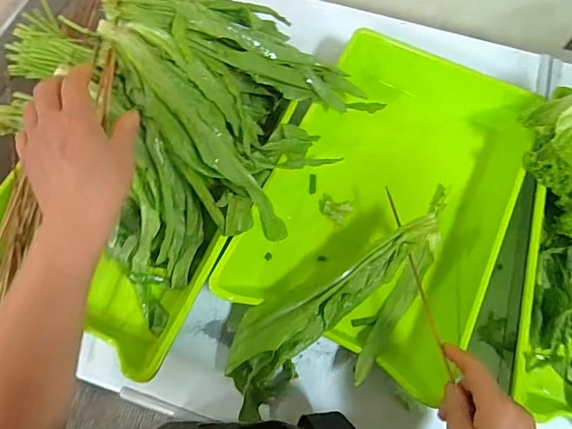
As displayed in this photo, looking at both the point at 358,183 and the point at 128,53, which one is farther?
the point at 358,183

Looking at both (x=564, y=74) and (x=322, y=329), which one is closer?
(x=322, y=329)

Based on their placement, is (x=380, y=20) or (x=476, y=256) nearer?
(x=476, y=256)

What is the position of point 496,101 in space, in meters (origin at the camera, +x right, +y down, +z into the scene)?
(0.278, -0.149, 0.576)

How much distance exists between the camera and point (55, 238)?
329 mm

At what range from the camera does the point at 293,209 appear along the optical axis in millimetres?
558

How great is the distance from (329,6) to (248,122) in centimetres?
31.0

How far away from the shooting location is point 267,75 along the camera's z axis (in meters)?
0.505

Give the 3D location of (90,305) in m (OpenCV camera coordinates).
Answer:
(-0.219, 0.101, 0.515)

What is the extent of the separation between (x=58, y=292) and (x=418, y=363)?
13.73 inches

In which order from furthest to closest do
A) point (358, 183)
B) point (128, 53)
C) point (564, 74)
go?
point (564, 74), point (358, 183), point (128, 53)

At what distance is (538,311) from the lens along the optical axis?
0.498 m

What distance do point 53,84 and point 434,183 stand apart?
0.434 m

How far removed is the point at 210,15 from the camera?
47.5 cm

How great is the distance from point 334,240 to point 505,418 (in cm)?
25.7

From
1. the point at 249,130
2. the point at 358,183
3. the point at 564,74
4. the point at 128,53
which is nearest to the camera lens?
the point at 128,53

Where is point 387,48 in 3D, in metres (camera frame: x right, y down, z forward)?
(0.137, -0.224, 0.590)

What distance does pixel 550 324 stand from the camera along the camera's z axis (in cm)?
48.8

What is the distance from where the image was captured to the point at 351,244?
0.536 metres

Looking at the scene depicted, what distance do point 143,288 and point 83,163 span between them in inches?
8.11

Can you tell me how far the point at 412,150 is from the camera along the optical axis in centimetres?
58.5

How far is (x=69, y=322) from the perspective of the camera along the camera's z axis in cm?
32.7

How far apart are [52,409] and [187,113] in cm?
29.0
